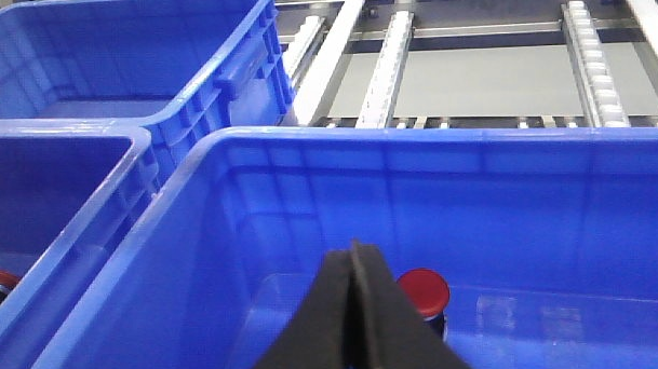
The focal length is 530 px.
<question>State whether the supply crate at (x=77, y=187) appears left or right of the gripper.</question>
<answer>left</answer>
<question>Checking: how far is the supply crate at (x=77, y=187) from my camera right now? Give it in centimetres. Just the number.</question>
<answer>49.2</answer>
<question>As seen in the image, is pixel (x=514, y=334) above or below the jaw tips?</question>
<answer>below</answer>
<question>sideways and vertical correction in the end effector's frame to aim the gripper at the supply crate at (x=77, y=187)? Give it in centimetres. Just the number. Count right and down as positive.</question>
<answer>(-24.8, 14.0)</answer>
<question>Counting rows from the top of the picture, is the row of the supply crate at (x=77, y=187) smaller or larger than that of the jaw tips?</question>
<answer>smaller</answer>
